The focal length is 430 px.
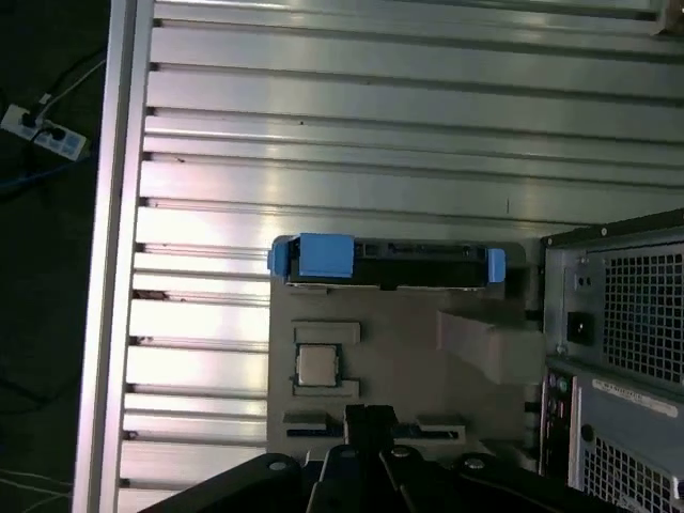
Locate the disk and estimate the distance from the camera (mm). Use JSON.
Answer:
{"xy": [412, 269], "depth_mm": 212}

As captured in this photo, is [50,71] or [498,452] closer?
[498,452]

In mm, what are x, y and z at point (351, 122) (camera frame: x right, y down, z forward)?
(10, -123, 374)

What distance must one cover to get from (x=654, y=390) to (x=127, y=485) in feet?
1.30

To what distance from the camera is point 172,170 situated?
14.46 inches

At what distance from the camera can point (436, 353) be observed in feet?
1.17

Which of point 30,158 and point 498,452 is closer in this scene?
point 498,452

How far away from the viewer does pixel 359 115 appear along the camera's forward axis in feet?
1.23

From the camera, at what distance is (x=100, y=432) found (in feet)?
1.17

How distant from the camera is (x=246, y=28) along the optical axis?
37.6 cm

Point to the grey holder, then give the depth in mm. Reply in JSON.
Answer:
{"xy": [417, 363], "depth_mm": 356}

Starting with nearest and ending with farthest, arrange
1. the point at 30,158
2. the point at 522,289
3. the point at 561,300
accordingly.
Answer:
1. the point at 522,289
2. the point at 561,300
3. the point at 30,158

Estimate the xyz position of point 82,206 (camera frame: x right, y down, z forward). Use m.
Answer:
(-0.724, -0.154, 1.187)

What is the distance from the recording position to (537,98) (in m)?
0.38

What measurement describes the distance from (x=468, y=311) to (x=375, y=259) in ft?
0.59

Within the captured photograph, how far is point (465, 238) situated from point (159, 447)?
31.6 cm

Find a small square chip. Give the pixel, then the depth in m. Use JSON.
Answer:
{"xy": [317, 364], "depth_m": 0.345}

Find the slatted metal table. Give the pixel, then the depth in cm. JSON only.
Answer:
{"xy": [321, 128], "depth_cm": 37.2}

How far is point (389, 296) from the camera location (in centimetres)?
35.7

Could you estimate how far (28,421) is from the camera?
3.801ft

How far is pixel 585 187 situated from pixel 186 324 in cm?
37.0
